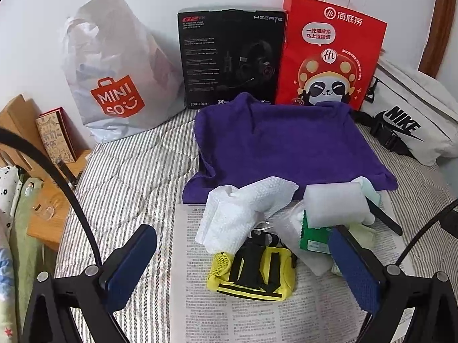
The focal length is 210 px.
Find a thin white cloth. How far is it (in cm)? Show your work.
Location: (232, 212)
Edge pixels: (200, 243), (272, 176)
Size in the image = sqrt((272 - 200)**2 + (243 - 176)**2) = 98 px
True size ~ 12.4 cm
Depth = focal length * true size / size in the image = 210 * 12.4 / 98 = 26.6 cm
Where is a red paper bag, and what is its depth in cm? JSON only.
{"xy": [332, 46], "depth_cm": 35.0}
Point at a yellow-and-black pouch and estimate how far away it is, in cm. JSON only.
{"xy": [260, 272], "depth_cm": 22.9}
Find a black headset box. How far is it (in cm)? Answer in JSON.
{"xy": [230, 49], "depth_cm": 36.4}
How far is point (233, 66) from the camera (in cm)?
39.5
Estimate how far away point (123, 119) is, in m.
0.360
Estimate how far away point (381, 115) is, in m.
0.418
